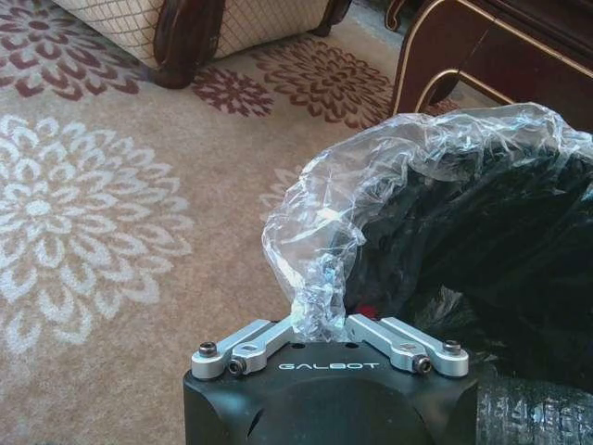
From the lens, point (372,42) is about 163.8 cm away.
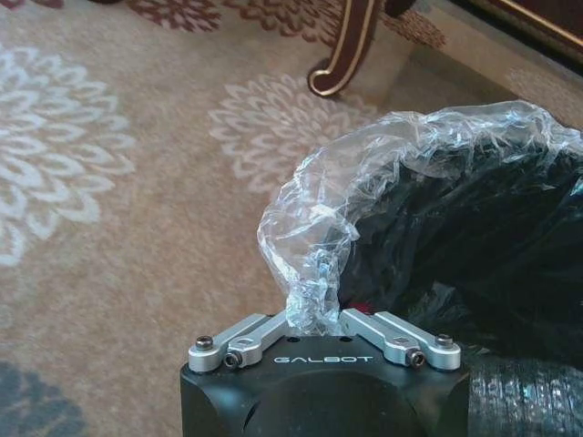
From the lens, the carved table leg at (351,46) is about 72.5 cm away.
